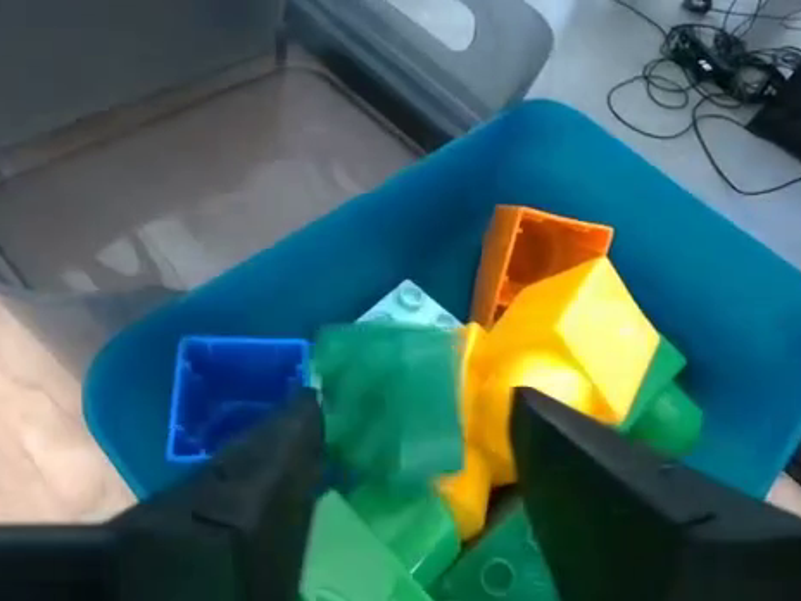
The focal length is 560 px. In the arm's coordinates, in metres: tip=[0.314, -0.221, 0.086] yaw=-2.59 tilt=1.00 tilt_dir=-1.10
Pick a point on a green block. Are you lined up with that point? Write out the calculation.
Green block: pixel (359, 588)
Where the gripper would land if lowered straight down: (398, 442)
Error right in the image: about -0.008 m
Error up in the image: about -0.029 m
Image right, in the arm's axes = (cos(yaw), sin(yaw)) = (cos(-2.59), sin(-2.59)) = (-0.852, -0.524)
Image up, in the arm's axes = (-sin(yaw), cos(yaw)) = (0.524, -0.852)
Move = error right * image right + error up * image up = -0.008 * (-0.852, -0.524) + (-0.029) * (0.524, -0.852) = (-0.008, 0.029) m
New position = tip + move = (0.314, -0.221) + (-0.008, 0.029) = (0.306, -0.192) m
Distance to move = sqrt((-0.008)^2 + 0.029^2) = 0.030 m
Lined up (within 0.02 m)? 0.030 >= 0.02, so no
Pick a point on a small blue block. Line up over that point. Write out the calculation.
Small blue block: pixel (240, 373)
Where the gripper would land if lowered straight down: (398, 442)
Error right in the image: about -0.037 m
Error up in the image: about 0.017 m
Image right, in the arm's axes = (cos(yaw), sin(yaw)) = (cos(-2.59), sin(-2.59)) = (-0.852, -0.524)
Image up, in the arm's axes = (-sin(yaw), cos(yaw)) = (0.524, -0.852)
Move = error right * image right + error up * image up = -0.037 * (-0.852, -0.524) + 0.017 * (0.524, -0.852) = (0.040, 0.005) m
New position = tip + move = (0.314, -0.221) + (0.040, 0.005) = (0.354, -0.216) m
Distance to move = sqrt(0.040^2 + 0.005^2) = 0.040 m
Lined up to begin with (within 0.02 m)? 0.040 >= 0.02, so no
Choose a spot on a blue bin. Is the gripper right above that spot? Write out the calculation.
Blue bin: pixel (750, 318)
Where the gripper would land if lowered straight down: (398, 442)
Error right in the image: about 0.116 m
Error up in the image: about 0.053 m
Image right, in the arm's axes = (cos(yaw), sin(yaw)) = (cos(-2.59), sin(-2.59)) = (-0.852, -0.524)
Image up, in the arm's axes = (-sin(yaw), cos(yaw)) = (0.524, -0.852)
Move = error right * image right + error up * image up = 0.116 * (-0.852, -0.524) + 0.053 * (0.524, -0.852) = (-0.071, -0.106) m
New position = tip + move = (0.314, -0.221) + (-0.071, -0.106) = (0.243, -0.327) m
Distance to move = sqrt((-0.071)^2 + (-0.106)^2) = 0.128 m
Lined up (within 0.02 m)? 0.128 >= 0.02, so no
